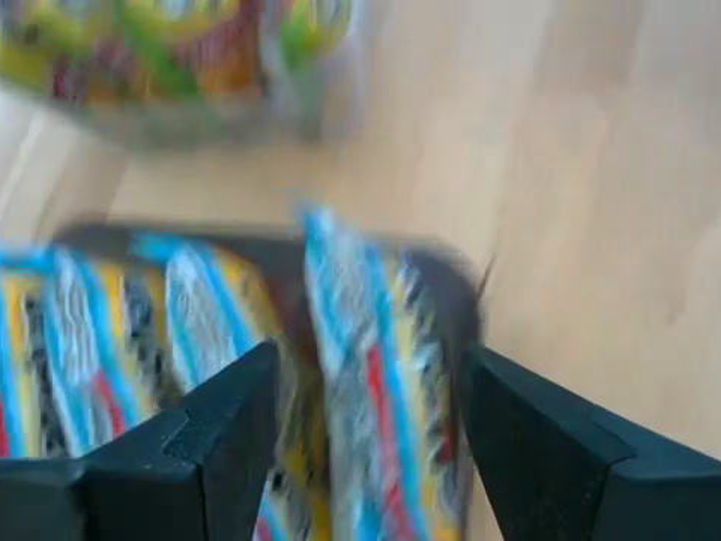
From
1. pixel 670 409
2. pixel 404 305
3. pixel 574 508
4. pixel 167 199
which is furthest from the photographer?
pixel 167 199

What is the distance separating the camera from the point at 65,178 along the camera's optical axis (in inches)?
12.20

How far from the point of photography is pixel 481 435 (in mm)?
93

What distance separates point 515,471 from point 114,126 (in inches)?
11.00

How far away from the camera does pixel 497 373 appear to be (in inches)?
3.51

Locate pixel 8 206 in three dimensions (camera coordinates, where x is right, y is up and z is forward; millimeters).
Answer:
(-241, 44, 311)

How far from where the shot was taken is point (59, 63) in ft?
0.73

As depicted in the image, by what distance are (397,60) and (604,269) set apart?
0.540 ft

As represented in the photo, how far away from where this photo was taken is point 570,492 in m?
0.07

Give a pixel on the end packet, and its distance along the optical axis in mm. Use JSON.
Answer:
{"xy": [380, 353], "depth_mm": 168}

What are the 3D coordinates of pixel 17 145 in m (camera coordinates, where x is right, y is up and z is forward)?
(-0.242, 0.088, 0.322)

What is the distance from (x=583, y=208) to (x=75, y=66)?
0.867ft

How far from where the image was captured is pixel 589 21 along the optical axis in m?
0.28

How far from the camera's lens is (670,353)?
0.786 feet

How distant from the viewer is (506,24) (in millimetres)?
287

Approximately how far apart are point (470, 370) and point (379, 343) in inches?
2.85

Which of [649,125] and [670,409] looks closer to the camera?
[670,409]

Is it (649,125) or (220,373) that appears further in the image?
(649,125)
